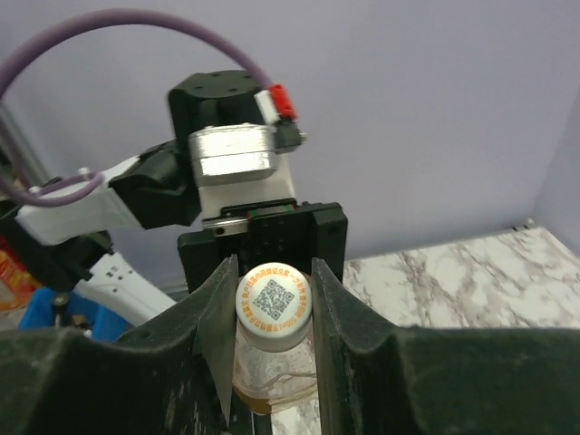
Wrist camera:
The white cap at [273, 294] sits 1 inch from the gripper's fingertips.
